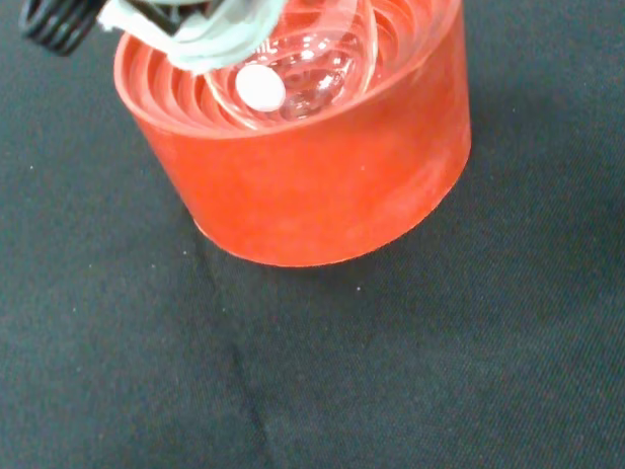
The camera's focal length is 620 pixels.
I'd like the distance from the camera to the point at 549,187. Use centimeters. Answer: 17.4
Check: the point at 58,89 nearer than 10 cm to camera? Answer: No
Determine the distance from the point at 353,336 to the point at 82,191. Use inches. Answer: 4.5
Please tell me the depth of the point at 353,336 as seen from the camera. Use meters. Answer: 0.159
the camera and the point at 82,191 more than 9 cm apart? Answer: Yes
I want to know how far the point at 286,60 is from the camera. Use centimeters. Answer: 16.1
